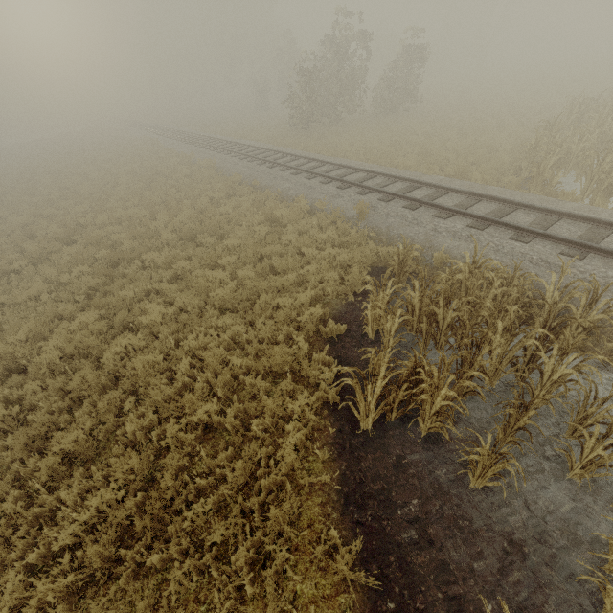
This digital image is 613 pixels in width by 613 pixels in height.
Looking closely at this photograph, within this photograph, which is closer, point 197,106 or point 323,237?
point 323,237

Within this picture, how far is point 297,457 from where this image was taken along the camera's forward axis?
4945mm

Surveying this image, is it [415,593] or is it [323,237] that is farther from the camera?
[323,237]

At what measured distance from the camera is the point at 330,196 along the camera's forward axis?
13.1 metres

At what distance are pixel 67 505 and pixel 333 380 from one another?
196 inches

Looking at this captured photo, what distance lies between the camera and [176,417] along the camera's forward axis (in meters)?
6.13

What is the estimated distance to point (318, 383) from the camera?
6336mm

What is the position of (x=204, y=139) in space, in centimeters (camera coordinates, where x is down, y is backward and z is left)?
(-1511, -2770, 922)

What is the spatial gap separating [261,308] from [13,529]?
608 centimetres

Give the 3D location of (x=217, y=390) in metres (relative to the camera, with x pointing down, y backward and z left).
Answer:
(1.73, -6.34, 1.83)

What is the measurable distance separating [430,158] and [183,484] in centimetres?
1664

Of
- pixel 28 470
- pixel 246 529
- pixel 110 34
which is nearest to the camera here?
pixel 246 529

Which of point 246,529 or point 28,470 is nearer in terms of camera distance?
point 246,529

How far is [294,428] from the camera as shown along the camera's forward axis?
17.7 ft

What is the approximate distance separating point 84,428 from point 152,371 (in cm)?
163

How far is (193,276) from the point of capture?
9.62 metres

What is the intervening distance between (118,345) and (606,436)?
8769mm

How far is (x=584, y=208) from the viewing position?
957 cm

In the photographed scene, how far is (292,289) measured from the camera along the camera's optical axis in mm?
8523

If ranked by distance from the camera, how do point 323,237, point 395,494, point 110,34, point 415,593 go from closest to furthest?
point 415,593 → point 395,494 → point 323,237 → point 110,34
